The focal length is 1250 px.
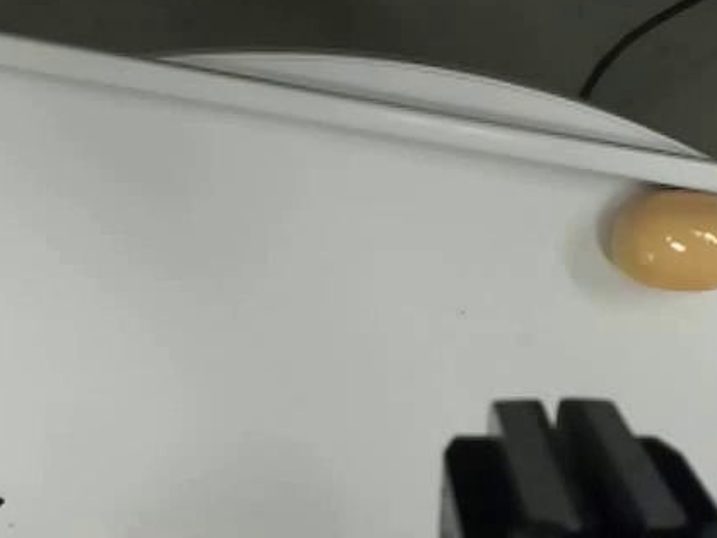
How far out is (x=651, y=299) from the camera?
59.9cm

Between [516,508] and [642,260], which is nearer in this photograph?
[516,508]

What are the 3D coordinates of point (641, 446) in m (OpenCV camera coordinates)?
(0.035, 0.022, 0.156)

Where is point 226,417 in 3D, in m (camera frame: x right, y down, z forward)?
(-0.066, 0.074, 0.613)

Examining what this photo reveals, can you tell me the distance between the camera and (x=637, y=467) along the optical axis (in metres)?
0.150

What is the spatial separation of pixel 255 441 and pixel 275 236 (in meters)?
0.107

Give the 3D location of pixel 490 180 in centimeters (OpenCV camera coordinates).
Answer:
(6.0, -4.0, 57.9)

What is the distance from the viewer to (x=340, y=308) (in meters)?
0.597

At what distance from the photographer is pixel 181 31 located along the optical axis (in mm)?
1377

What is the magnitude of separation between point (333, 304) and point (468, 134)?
105 mm

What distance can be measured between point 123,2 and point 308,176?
86.2 centimetres

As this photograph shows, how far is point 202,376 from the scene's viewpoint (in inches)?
23.84

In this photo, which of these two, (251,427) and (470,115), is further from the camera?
(251,427)

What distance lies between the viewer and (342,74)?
1.860ft

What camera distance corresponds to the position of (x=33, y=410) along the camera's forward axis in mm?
609

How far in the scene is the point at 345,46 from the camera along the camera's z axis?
4.544ft

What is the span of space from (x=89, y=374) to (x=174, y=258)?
2.92 inches

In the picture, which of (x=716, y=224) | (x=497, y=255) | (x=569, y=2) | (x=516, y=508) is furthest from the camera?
(x=569, y=2)

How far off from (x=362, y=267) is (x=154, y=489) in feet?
0.516

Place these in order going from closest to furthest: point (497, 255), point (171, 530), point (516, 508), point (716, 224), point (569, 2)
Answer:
point (516, 508)
point (716, 224)
point (497, 255)
point (171, 530)
point (569, 2)

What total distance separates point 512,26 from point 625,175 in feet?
2.784

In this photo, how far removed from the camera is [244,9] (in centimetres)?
137.2

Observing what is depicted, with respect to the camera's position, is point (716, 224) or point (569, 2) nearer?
point (716, 224)
